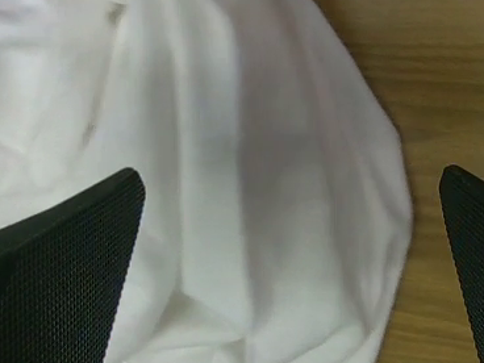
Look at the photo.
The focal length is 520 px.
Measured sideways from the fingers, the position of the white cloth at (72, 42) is 7.5 centimetres left.
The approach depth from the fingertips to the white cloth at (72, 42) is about 5.2 centimetres.
